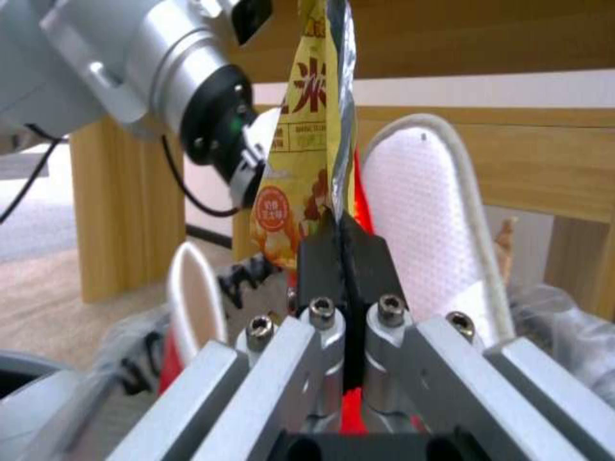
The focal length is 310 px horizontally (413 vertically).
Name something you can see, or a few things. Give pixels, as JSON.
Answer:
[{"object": "yellow wrapper", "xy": [301, 167]}]

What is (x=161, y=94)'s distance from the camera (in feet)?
0.768

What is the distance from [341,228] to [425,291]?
68 mm

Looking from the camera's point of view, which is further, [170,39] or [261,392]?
[170,39]

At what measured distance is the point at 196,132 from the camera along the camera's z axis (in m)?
0.234

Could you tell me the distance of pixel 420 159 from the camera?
193 mm

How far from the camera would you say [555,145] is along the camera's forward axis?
34.5 cm

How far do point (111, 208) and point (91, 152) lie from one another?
5.54 inches

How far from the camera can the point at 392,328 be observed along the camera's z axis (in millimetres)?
92

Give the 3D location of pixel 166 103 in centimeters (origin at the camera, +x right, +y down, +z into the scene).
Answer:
(-10.7, -7.3, 23.6)

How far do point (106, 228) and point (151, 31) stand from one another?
94.5 centimetres

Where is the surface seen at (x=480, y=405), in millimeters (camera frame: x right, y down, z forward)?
(34, 26, 61)

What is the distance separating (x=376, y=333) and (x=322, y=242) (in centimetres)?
4.2

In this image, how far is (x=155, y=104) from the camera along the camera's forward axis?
0.240 meters

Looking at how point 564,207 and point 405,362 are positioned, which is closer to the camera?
point 405,362

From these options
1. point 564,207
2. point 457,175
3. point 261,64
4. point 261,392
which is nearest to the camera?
point 261,392

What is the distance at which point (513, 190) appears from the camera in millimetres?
372

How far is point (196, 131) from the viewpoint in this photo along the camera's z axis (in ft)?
0.765
